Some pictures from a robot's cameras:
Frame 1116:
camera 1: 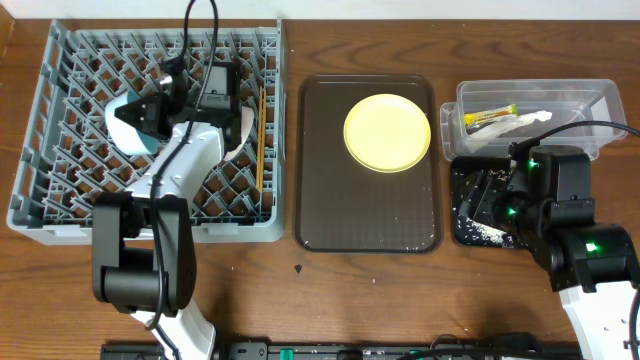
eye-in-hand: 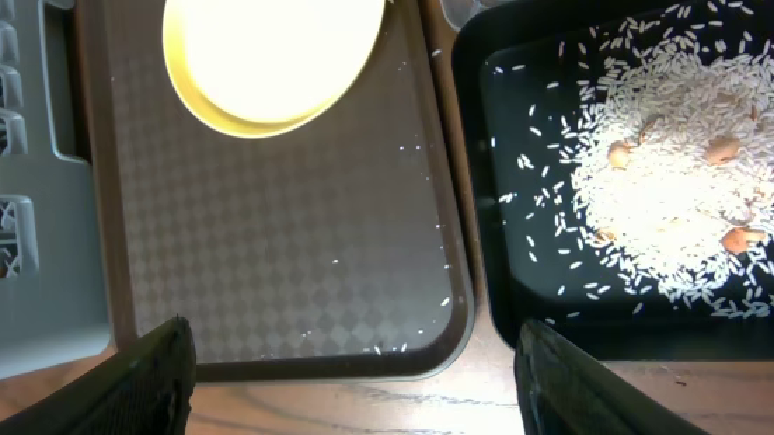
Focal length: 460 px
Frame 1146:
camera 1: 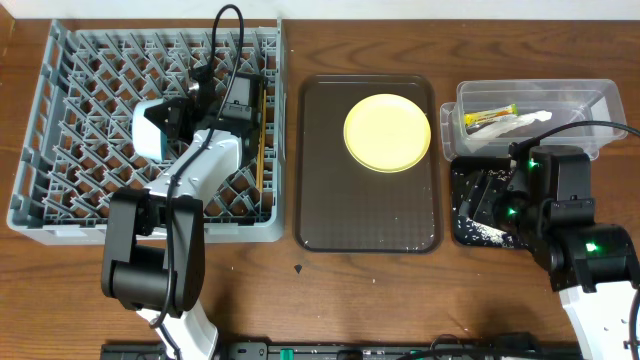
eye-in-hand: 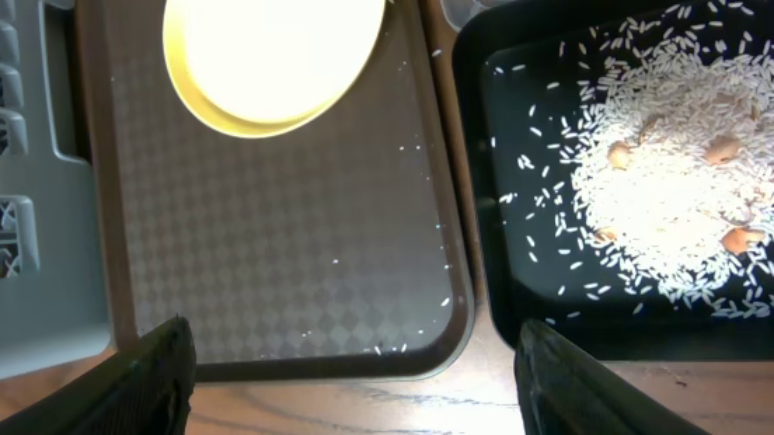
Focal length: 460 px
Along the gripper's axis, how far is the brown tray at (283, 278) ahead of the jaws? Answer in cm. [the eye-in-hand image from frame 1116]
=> 20.0
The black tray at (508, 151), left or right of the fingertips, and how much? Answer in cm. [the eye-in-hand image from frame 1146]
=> 9.4 right
